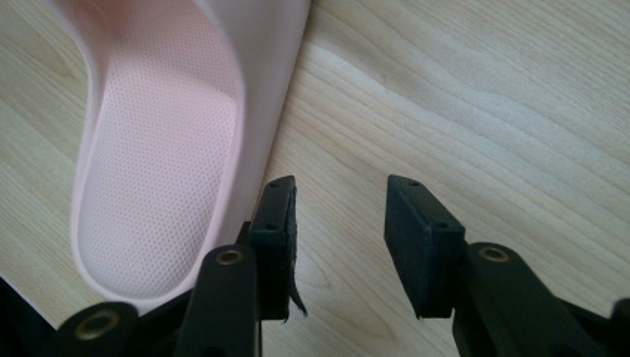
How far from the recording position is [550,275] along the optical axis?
5.87 inches

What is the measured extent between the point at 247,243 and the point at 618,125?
177mm

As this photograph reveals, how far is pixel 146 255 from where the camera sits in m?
0.14

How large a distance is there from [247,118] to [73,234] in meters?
0.10

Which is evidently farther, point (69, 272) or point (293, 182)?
point (69, 272)

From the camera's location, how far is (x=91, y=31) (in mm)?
145

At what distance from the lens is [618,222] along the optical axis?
5.77 inches

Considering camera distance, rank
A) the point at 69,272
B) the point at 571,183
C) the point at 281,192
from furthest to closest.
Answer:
1. the point at 69,272
2. the point at 571,183
3. the point at 281,192

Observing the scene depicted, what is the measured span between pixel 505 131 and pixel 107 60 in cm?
19.4

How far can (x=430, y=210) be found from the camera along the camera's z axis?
0.256 ft

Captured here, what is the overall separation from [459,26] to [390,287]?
13.5 centimetres

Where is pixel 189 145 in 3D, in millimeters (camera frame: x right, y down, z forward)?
(-57, -15, 148)

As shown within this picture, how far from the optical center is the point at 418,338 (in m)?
0.16

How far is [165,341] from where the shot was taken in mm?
60

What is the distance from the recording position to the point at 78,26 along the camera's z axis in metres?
0.14

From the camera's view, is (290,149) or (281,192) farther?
(290,149)

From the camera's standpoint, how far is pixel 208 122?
0.484ft

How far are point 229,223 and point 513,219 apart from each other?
0.13 meters

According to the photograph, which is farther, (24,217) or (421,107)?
(24,217)

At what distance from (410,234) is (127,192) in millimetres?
131

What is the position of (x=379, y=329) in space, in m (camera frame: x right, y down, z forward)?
(0.032, 0.074, 0.158)

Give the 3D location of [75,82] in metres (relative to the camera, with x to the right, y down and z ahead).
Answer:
(-0.143, -0.057, 0.191)

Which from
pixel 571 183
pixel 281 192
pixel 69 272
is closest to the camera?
pixel 281 192
